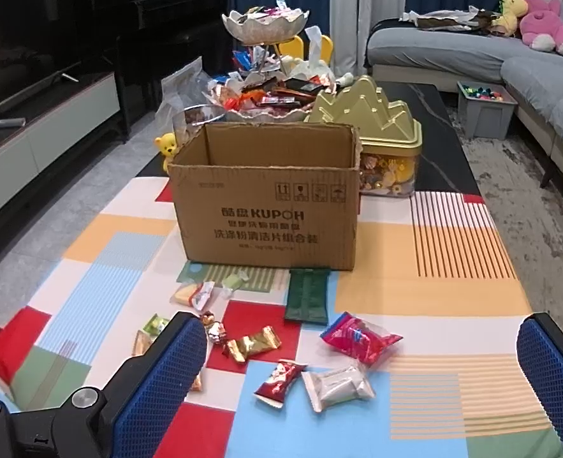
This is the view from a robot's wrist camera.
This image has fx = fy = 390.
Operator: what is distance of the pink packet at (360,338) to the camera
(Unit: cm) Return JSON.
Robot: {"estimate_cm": 39.2}
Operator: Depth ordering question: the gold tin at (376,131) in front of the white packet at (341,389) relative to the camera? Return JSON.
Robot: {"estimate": false}
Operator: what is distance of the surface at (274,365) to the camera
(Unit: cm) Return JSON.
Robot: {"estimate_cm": 40.8}
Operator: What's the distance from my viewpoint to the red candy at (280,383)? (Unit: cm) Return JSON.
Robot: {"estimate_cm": 37.0}
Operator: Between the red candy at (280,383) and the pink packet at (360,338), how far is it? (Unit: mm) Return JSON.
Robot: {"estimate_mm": 95}
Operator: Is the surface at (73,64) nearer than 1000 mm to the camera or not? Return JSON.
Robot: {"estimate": false}
